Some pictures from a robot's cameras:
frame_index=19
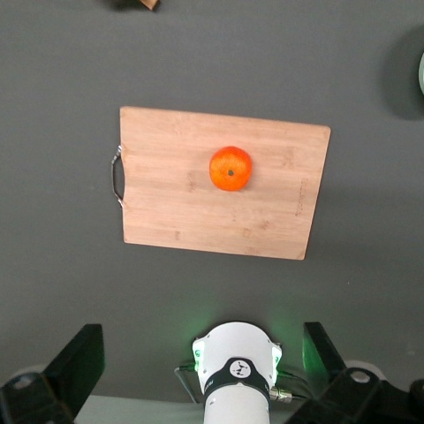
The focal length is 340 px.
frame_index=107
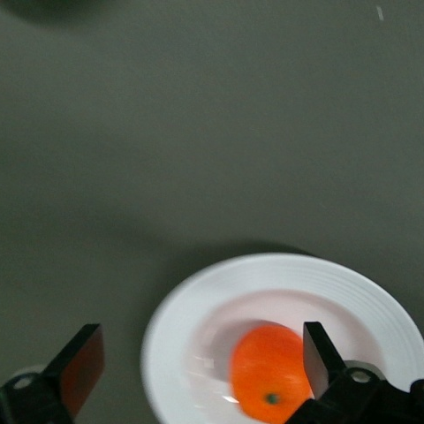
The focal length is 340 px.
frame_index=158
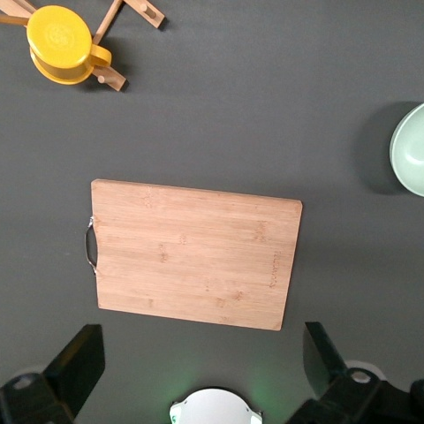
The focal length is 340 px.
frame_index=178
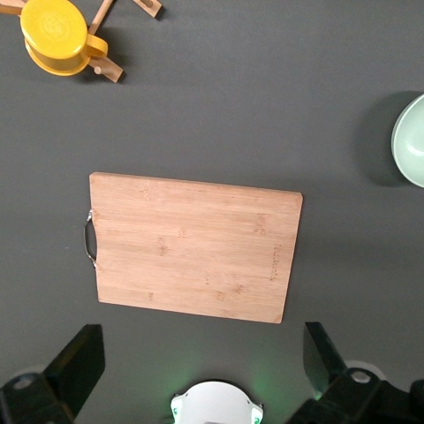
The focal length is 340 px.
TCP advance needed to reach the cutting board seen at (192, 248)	400 mm
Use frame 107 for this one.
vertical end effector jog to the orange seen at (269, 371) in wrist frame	Down 61 mm
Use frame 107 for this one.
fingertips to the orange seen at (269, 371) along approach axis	83 mm
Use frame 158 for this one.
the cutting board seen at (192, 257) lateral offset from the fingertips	Left 47 mm
